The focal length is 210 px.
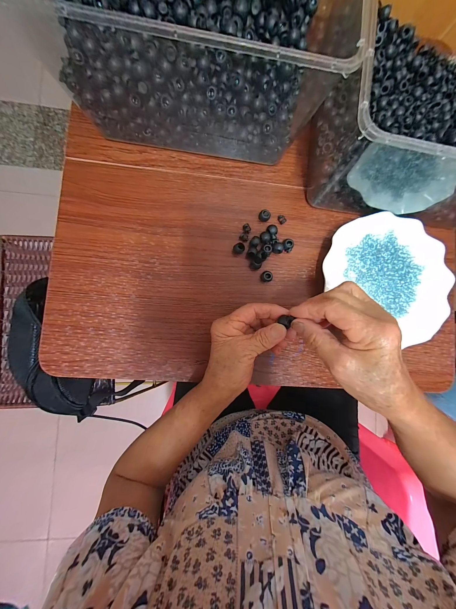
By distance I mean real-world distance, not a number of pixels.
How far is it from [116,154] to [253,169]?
7.63 inches

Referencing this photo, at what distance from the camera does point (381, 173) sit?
0.953ft

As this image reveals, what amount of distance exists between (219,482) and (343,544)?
0.121 m

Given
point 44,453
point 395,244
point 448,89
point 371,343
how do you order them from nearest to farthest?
point 371,343 → point 395,244 → point 448,89 → point 44,453

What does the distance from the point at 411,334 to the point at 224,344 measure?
27.0 cm

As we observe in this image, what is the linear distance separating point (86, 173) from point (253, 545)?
1.486 ft

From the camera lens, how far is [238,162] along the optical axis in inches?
12.18

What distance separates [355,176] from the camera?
293 millimetres

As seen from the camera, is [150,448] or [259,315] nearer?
[259,315]

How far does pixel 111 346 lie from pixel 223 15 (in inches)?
15.48

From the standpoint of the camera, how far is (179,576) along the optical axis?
16.8cm

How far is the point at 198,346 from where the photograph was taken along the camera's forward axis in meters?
0.288

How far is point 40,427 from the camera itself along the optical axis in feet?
4.494

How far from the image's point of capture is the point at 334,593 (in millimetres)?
155

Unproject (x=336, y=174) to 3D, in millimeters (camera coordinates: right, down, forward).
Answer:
(141, -167, 275)

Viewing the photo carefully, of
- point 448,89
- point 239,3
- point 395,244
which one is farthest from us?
point 448,89

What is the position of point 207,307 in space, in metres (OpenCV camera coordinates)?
(-0.028, 0.005, 0.293)

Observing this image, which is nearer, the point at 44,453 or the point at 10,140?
the point at 10,140

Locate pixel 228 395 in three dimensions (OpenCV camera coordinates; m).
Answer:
(0.001, 0.099, 0.232)

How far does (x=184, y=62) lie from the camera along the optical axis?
0.713 feet

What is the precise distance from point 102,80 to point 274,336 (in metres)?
0.322

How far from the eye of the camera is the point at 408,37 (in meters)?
0.299
